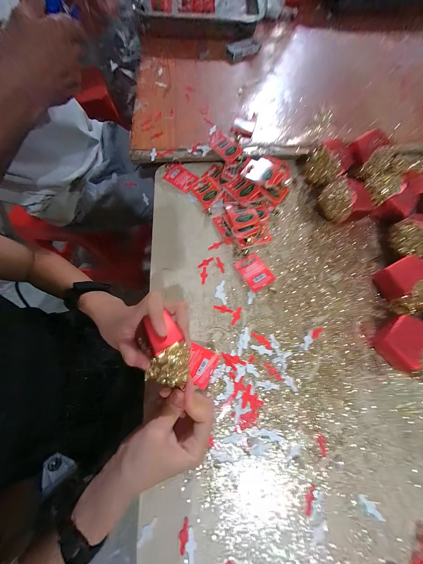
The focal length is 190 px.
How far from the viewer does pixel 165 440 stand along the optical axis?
0.187m

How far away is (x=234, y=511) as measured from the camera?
0.226 metres

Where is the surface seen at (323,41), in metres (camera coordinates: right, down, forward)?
(0.310, -0.664, 0.530)

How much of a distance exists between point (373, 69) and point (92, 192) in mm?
789

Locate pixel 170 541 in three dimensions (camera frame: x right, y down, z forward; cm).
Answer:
(-4.7, 29.4, 21.7)

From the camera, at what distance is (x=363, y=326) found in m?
0.295

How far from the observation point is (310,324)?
29.3cm

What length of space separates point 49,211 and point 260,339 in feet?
2.043

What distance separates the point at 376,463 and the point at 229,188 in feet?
1.478

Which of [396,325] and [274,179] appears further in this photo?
[274,179]

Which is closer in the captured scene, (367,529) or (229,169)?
(367,529)

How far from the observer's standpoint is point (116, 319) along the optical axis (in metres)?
0.234

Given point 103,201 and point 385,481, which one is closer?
point 385,481

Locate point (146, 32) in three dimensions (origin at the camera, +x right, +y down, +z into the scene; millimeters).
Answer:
(-202, -779, 598)

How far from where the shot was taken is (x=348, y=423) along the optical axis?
25.6cm

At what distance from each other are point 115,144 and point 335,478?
2.813ft

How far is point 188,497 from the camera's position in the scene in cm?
23.0

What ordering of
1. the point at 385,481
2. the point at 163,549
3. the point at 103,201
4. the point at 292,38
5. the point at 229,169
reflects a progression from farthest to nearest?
1. the point at 292,38
2. the point at 103,201
3. the point at 229,169
4. the point at 385,481
5. the point at 163,549

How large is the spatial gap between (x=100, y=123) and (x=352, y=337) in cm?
85.9

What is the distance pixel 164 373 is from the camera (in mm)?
202

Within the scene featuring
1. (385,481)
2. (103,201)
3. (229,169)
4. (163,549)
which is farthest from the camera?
(103,201)

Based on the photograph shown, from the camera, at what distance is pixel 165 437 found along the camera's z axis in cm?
18.8

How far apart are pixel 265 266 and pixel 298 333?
0.380ft
